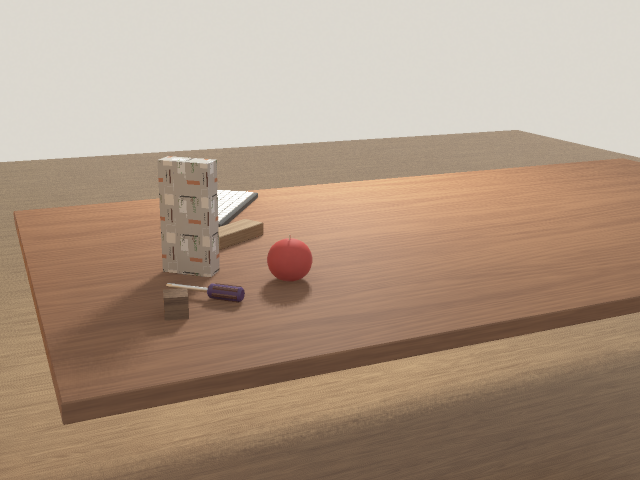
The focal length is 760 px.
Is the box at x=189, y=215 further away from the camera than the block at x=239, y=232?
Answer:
No
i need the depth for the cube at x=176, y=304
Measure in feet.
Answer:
3.7 ft
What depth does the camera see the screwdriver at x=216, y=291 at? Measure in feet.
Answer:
4.0 ft
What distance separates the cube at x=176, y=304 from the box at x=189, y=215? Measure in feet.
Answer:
0.7 ft
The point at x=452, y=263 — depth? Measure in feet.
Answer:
4.7 ft
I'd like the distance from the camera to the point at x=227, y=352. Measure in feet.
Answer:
3.4 ft
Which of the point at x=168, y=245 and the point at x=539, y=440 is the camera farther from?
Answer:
The point at x=539, y=440
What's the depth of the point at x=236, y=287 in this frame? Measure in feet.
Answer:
4.0 ft
